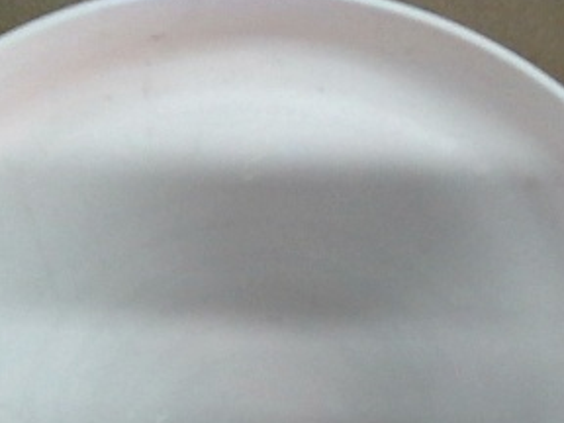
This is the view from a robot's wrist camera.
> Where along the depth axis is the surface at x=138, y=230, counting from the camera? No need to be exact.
15 cm.
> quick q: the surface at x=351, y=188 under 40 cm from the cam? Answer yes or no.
Yes.
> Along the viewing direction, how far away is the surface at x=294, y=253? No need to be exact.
15 cm.
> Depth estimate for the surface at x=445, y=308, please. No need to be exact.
15 cm.
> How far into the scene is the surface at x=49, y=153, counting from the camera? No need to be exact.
15 cm.
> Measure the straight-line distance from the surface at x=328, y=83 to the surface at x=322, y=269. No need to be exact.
4 cm.
